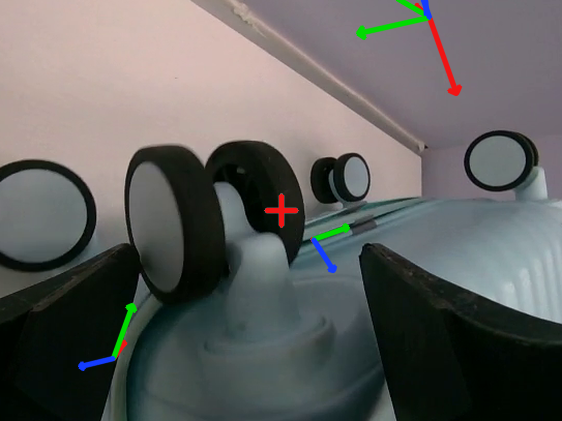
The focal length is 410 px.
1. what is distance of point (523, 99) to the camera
About 58.2 cm.
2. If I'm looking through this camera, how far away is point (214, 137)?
About 34.4 cm.
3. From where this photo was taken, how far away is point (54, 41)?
About 23.3 cm.
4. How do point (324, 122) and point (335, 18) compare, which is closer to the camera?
Point (335, 18).
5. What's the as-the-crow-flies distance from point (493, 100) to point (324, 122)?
About 27.6 cm.
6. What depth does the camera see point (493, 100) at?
About 59.1 cm.
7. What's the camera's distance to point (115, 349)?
About 12.3 cm.
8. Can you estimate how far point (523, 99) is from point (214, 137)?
About 47.8 cm.
